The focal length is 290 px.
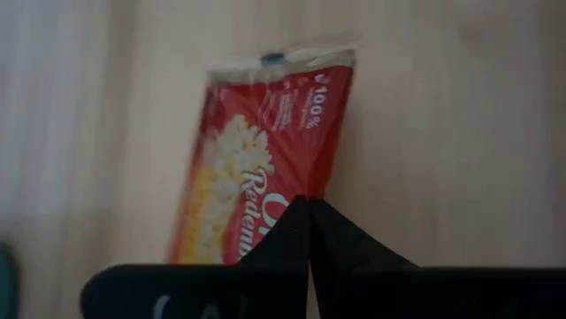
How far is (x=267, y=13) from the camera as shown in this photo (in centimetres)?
17.4

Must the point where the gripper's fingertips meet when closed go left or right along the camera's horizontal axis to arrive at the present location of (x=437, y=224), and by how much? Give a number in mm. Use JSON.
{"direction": "right", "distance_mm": 61}

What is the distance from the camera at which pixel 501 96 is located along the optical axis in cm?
13.1

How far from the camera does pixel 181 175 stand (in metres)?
0.18

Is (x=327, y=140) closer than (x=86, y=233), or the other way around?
(x=327, y=140)

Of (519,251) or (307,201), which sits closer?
(307,201)

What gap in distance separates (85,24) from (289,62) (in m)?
0.20

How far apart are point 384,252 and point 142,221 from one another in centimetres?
16.7

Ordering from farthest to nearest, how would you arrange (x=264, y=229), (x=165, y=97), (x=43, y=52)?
(x=43, y=52) → (x=165, y=97) → (x=264, y=229)

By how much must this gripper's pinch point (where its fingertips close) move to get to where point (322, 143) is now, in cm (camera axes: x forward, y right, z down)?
(0.0, 0.4, -2.6)

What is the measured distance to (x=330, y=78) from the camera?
4.41 inches

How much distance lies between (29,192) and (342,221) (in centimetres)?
25.6

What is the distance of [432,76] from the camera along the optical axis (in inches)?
5.55

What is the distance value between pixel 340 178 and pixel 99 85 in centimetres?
19.0

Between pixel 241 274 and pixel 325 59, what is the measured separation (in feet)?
0.33

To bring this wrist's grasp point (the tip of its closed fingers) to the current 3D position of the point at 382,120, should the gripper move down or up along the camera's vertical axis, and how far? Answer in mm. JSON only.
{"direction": "up", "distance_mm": 40}

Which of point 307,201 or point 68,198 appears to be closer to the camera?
point 307,201

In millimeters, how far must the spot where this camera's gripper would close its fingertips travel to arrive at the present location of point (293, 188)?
13

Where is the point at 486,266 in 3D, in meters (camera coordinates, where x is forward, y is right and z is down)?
(0.128, 0.091, 0.047)

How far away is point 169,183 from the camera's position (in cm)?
18.1

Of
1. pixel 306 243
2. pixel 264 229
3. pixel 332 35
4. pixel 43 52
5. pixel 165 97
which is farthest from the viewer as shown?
pixel 43 52

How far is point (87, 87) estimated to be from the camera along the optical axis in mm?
215

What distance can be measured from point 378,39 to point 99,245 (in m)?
0.22

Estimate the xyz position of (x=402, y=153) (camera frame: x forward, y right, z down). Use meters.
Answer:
(0.141, 0.058, -0.004)

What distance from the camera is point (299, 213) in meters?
0.09

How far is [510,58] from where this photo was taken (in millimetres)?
131

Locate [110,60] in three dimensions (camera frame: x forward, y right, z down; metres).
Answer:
(0.211, -0.129, -0.075)
